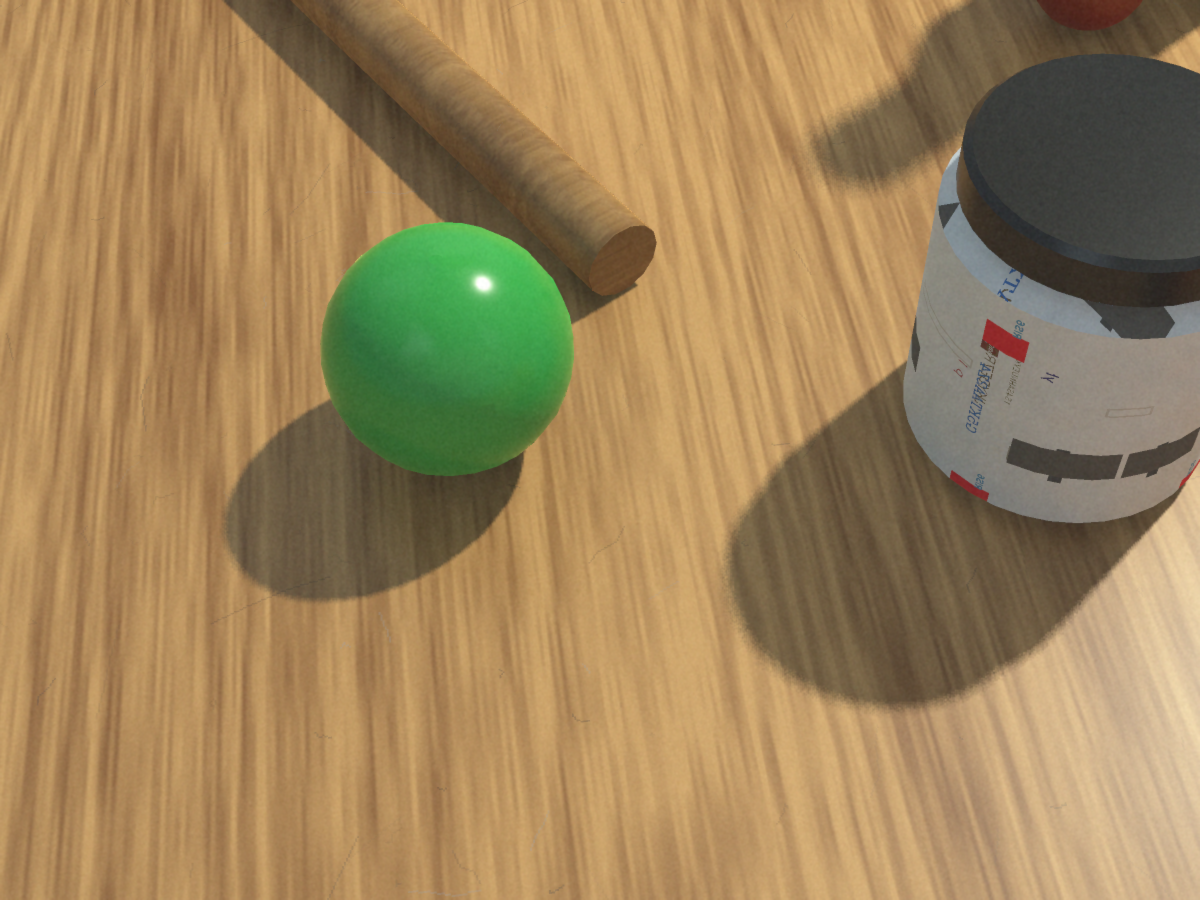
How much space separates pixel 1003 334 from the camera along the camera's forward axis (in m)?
0.397

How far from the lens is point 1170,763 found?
399 millimetres

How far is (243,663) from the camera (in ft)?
1.383

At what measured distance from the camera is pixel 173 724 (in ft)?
1.349

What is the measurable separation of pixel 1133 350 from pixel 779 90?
208mm

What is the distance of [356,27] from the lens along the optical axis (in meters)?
0.548

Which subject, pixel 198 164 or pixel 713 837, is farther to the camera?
pixel 198 164

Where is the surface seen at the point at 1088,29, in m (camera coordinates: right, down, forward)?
(0.165, -0.142, 0.564)

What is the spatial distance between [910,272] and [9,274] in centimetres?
27.4

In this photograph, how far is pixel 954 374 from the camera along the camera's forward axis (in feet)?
1.382

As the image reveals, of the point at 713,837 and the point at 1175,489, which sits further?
the point at 1175,489

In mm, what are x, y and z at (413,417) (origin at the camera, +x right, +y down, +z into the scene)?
(-46, -8, 415)

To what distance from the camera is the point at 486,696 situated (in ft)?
1.359

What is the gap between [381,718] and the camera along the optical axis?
0.411 meters

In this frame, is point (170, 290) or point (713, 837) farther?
point (170, 290)

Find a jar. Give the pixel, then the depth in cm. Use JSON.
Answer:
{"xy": [1066, 293], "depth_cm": 38.1}

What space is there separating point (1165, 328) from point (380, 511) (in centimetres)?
20.6

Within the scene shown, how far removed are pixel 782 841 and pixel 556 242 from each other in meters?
0.193
